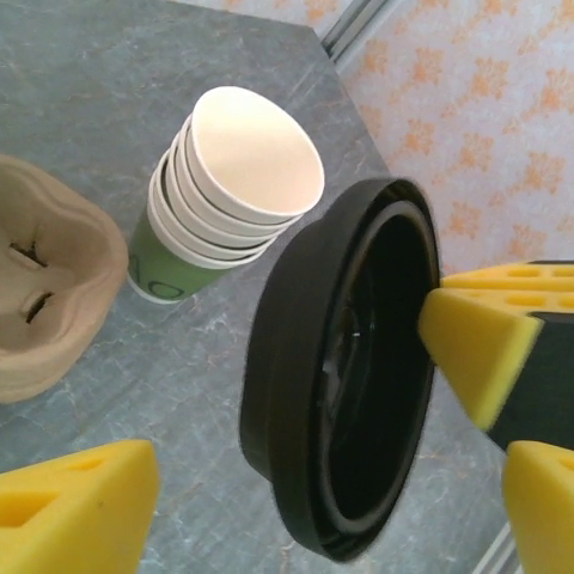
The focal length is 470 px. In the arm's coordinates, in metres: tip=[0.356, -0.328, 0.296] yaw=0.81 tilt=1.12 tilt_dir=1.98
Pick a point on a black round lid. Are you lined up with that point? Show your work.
Black round lid: at (330, 337)
Going straight down, the gripper lands at: (50, 525)
Offset right in the image ≈ -0.016 m (as if seen from straight overhead; perspective puts the point's pixel right of the landing spot)
Offset up in the image ≈ 0.015 m
Image right, in the arm's axes = (cos(yaw), sin(yaw)) = (cos(0.81), sin(0.81)) = (0.689, 0.724)
Image up, in the arm's axes = (-sin(yaw), cos(yaw)) = (-0.724, 0.689)
Move = offset right × image right + offset up × image up = -0.016 × (0.689, 0.724) + 0.015 × (-0.724, 0.689) = (-0.022, -0.001) m
New position = tip + move = (0.356, -0.328) + (-0.022, -0.001) = (0.334, -0.329) m
Distance to move = √((-0.022)² + (-0.001)²) = 0.022 m
Lined up (within 0.02 m)? 0.022 ≥ 0.02, so no
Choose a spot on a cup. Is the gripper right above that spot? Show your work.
Cup: at (255, 166)
Going straight down, the gripper lands at: (50, 525)
Offset right in the image ≈ 0.028 m
Offset up in the image ≈ 0.175 m
Image right, in the arm's axes = (cos(yaw), sin(yaw)) = (cos(0.81), sin(0.81)) = (0.689, 0.724)
Image up, in the arm's axes = (-sin(yaw), cos(yaw)) = (-0.724, 0.689)
Move = offset right × image right + offset up × image up = 0.028 × (0.689, 0.724) + 0.175 × (-0.724, 0.689) = (-0.107, 0.141) m
New position = tip + move = (0.356, -0.328) + (-0.107, 0.141) = (0.249, -0.187) m
Distance to move = √((-0.107)² + 0.141²) = 0.177 m
Lined up (within 0.02 m)? 0.177 ≥ 0.02, so no
